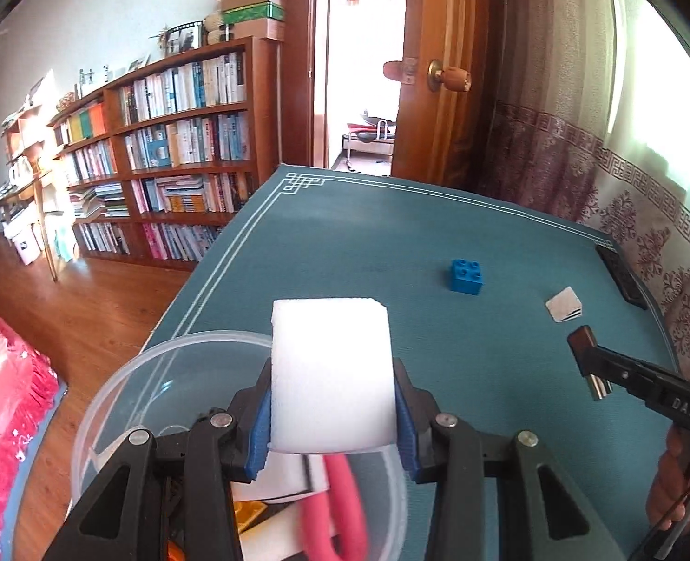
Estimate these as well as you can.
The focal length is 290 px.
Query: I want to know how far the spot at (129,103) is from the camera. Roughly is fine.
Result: I'd estimate 84 cm.
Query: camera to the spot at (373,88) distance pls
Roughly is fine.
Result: I'd say 234 cm.
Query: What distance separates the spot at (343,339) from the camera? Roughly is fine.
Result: It's 10 cm away.
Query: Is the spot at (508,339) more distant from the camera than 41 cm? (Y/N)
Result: N
